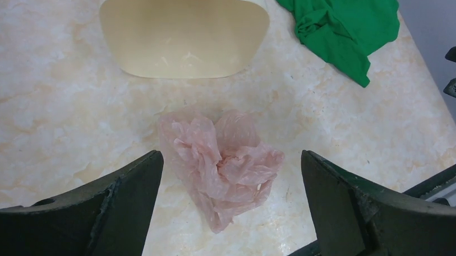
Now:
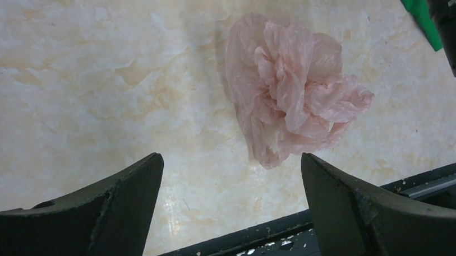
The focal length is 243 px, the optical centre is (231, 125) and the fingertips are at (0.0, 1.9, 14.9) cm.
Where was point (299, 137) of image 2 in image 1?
[227, 202]
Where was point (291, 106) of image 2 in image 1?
[207, 182]
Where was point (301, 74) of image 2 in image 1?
[212, 154]
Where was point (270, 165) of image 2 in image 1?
[218, 229]
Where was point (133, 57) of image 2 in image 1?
[87, 160]
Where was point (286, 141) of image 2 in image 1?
[219, 207]
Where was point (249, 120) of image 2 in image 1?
[196, 191]
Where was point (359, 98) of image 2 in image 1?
[273, 158]
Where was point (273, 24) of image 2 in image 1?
[177, 123]
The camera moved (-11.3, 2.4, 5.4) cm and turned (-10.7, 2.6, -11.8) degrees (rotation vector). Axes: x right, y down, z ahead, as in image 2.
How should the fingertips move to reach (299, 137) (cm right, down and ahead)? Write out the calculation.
Match in image 1: (227, 202)
Lens distortion: small
With the camera's turn undone = (227, 202) rotated by (10.7, -2.6, 11.8) degrees = (206, 151)
Shift in x = 206 − 299 = -93 px
Pixels from centre = 206 − 231 = -25 px
Depth = (focal length × move right − pixels from centre × move ahead) / shift = (243 × (-11.3) − (-25) × 5.4) / (-93) = (-2745.9 − (-135)) / (-93) = -2610.9 / (-93) = 28.1 cm
Right of the camera = (x − centre x) × depth / focal length = (299 − 231) × 28.1 / 243 = 7.9 cm
Down from the camera = (y − centre y) × depth / focal length = (137 − 125) × 28.1 / 243 = 1.4 cm
From the fingertips = (right, down, depth) − fingertips = (7.9, 1.4, 28.1) − (0.0, 1.9, 14.9) = (7.9, -0.5, 13.2) cm
Would the fingertips close on that exact spot? no
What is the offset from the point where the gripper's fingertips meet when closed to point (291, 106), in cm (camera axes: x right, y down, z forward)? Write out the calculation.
Match in image 1: (207, 182)
Lens distortion: small
With the camera's turn undone = (207, 182) rotated by (10.7, -2.6, 11.8) degrees = (190, 129)
Shift in x = 190 − 291 = -101 px
Pixels from centre = 190 − 231 = -41 px
Depth = (focal length × move right − pixels from centre × move ahead) / shift = (243 × (-11.3) − (-41) × 5.4) / (-101) = (-2745.9 − (-221.4)) / (-101) = -2524.5 / (-101) = 25.0 cm
Right of the camera = (x − centre x) × depth / focal length = (291 − 231) × 25.0 / 243 = 6.2 cm
Down from the camera = (y − centre y) × depth / focal length = (106 − 125) × 25.0 / 243 = -2.0 cm
From the fingertips = (right, down, depth) − fingertips = (6.2, -2.0, 25.0) − (0.0, 1.9, 14.9) = (6.2, -3.9, 10.1) cm
Would the fingertips close on that exact spot? no
